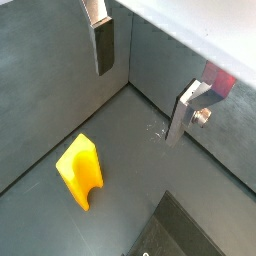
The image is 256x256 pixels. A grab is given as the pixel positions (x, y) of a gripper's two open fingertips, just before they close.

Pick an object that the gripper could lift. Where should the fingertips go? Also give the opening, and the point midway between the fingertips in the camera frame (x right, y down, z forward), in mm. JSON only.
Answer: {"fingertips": [[57, 194], [102, 149]], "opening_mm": 78, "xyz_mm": [-64, 45, 230]}

